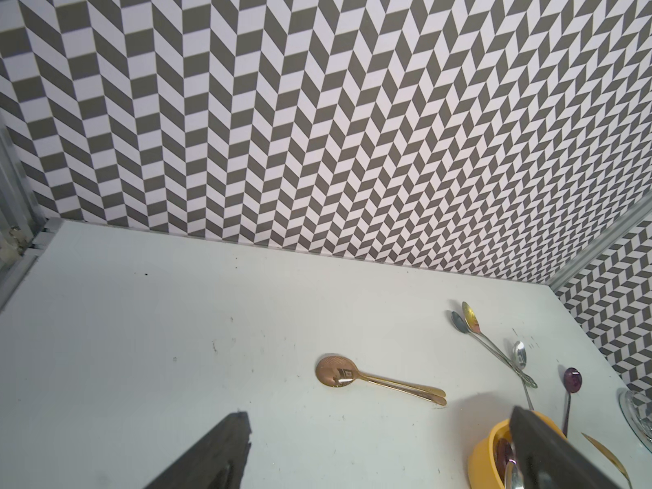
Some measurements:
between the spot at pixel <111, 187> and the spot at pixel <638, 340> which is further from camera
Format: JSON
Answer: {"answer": "spot at pixel <638, 340>"}
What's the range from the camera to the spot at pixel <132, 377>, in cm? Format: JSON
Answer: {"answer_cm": 32.7}
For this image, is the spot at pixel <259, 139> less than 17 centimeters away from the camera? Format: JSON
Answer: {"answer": false}
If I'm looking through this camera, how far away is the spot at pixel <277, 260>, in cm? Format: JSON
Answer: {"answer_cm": 51.6}
